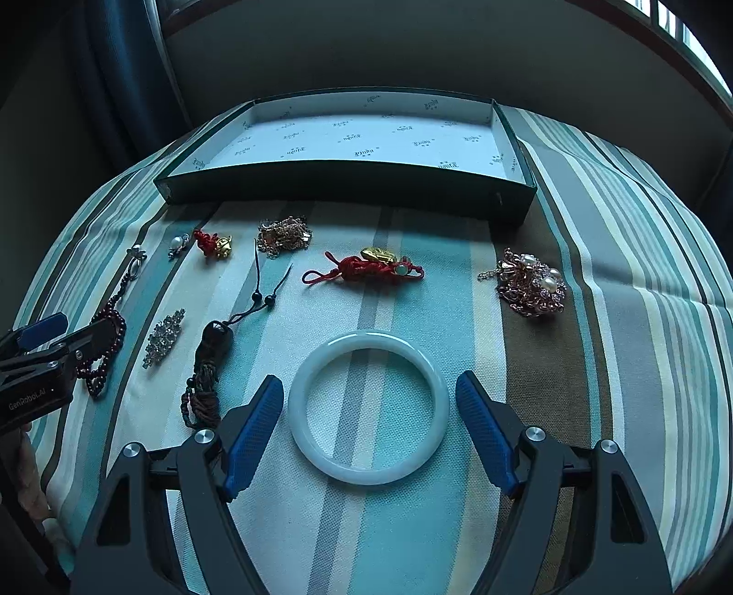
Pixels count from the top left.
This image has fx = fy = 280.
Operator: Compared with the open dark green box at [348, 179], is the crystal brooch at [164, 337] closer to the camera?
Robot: yes
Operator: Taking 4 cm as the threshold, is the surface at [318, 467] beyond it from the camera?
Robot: yes
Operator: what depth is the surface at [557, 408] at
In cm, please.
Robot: 10.6 cm
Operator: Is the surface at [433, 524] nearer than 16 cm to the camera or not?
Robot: yes
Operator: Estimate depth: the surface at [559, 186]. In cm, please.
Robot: 20.0 cm
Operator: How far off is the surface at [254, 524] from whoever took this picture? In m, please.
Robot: 0.088 m
